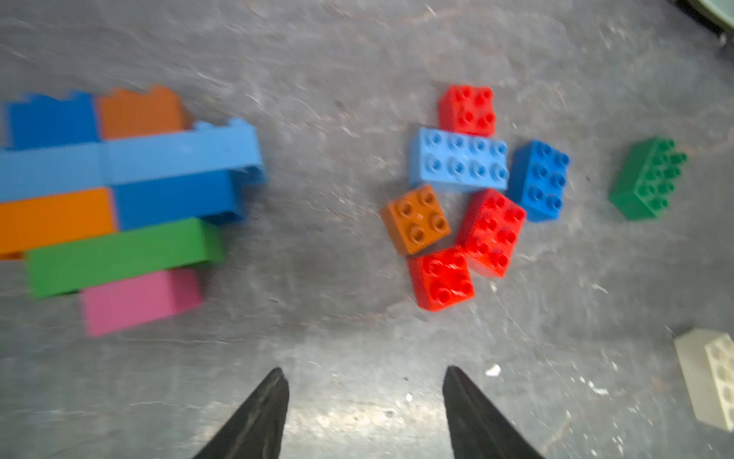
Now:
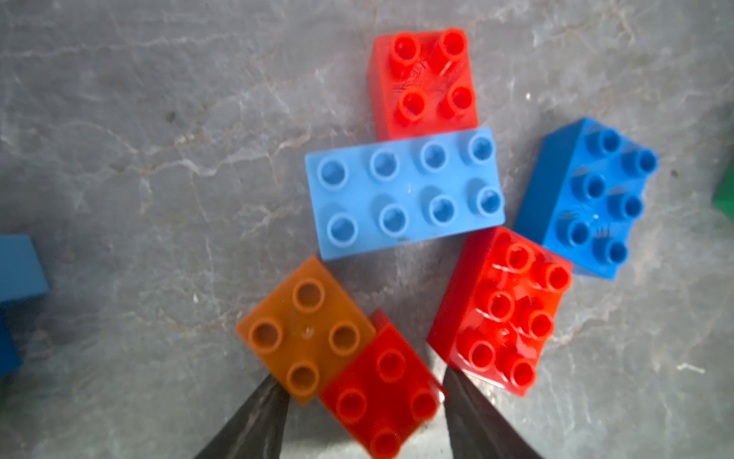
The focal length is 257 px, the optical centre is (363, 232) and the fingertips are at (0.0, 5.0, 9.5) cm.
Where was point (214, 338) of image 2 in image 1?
[349, 224]
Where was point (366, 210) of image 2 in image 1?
[446, 161]
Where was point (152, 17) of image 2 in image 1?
[334, 54]
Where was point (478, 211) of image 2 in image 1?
[496, 177]
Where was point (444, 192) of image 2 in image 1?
[481, 164]
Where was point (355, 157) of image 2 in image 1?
[445, 134]
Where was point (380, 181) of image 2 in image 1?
[455, 149]
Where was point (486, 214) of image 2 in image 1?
[500, 178]
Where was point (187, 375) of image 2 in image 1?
[333, 242]
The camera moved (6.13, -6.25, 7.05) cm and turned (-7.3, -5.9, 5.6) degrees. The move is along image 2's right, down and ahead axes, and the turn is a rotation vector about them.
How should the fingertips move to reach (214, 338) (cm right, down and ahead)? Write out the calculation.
Same point in image 1: (349, 224)
Lens distortion: small
Corrected for the turn = (349, 224) rotated by (7.3, 5.9, -5.6) degrees = (373, 191)
Parallax in x = 373 - 214 = 159 px
Pixels from centre = 373 - 363 = 10 px
Depth = (focal length × move right - pixels from centre × move ahead) / parallax = (257 × 6.13 - 10 × 7.05) / 159 = (1575.41 - 70.5) / 159 = 1504.91 / 159 = 9.5 cm
Right of the camera ≈ -5.5 cm
Down from the camera ≈ 3.7 cm
Offset = (right, down, depth) - fingertips = (-5.5, 3.7, 9.5) - (0.0, 5.0, 9.5) = (-5.5, -1.3, 0.0) cm
Between the fingers? no
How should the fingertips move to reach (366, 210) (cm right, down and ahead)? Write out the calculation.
Same point in image 1: (446, 161)
Lens distortion: small
Corrected for the turn = (446, 161) rotated by (7.3, 5.9, -5.6) degrees = (471, 111)
Parallax in x = 471 - 366 = 105 px
Pixels from centre = 471 - 363 = 108 px
Depth = (focal length × move right - pixels from centre × move ahead) / parallax = (257 × 6.13 - 108 × 7.05) / 105 = (1575.41 - 761.4) / 105 = 814.01 / 105 = 7.8 cm
Right of the camera = (x - centre x) × depth / focal length = (366 - 363) × 7.8 / 257 = 0.1 cm
Down from the camera = (y - centre y) × depth / focal length = (210 - 232) × 7.8 / 257 = -0.7 cm
Offset = (right, down, depth) - fingertips = (0.1, -0.7, 7.8) - (0.0, 5.0, 9.5) = (0.1, -5.7, -1.7) cm
Between the fingers? no
